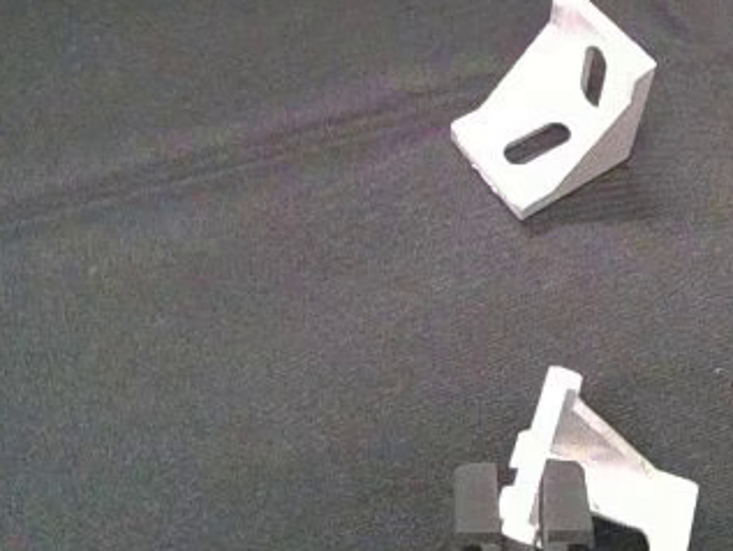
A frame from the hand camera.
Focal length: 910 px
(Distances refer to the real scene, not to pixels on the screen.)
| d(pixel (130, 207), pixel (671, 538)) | 0.161 m. |
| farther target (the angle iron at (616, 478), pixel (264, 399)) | Pixel (264, 399). |
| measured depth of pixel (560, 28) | 0.239 m. |
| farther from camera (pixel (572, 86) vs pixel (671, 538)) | Pixel (572, 86). |
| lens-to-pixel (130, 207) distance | 0.255 m. |
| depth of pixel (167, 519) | 0.212 m. |
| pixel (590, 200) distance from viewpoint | 0.249 m. |
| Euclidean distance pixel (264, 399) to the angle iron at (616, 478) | 0.089 m. |
